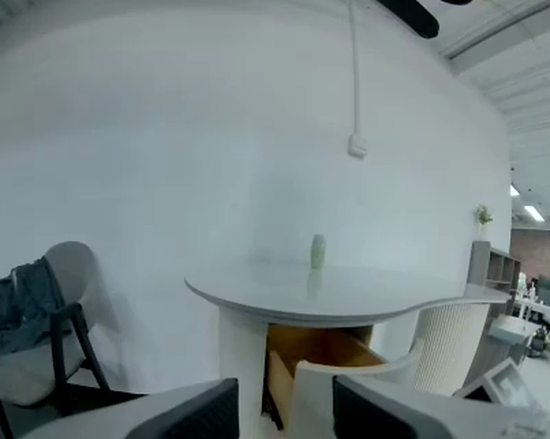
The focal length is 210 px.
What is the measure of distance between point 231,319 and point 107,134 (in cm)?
92.3

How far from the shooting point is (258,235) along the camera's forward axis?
2.715ft

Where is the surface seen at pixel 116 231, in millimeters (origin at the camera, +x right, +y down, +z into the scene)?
(-625, 16, 712)

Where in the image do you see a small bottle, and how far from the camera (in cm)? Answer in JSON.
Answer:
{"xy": [318, 252], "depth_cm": 74.3}

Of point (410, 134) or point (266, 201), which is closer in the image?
point (266, 201)

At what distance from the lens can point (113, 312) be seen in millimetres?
666

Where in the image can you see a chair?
[26, 375]

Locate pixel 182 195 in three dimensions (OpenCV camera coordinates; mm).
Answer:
(-358, -103, 782)

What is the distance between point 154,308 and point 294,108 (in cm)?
104.3

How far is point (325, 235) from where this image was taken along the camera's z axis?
0.891 m

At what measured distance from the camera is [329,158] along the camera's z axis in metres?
0.932

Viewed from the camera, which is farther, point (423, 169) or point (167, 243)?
point (423, 169)

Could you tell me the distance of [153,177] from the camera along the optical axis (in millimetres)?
765

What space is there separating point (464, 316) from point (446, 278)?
2.152ft

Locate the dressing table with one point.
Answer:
(315, 288)

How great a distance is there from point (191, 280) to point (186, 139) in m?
0.661

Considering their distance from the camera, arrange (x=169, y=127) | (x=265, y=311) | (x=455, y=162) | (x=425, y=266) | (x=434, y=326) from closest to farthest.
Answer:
1. (x=265, y=311)
2. (x=434, y=326)
3. (x=169, y=127)
4. (x=425, y=266)
5. (x=455, y=162)

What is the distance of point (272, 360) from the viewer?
1.029ft

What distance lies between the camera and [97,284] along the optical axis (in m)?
0.664

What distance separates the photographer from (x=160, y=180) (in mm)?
770
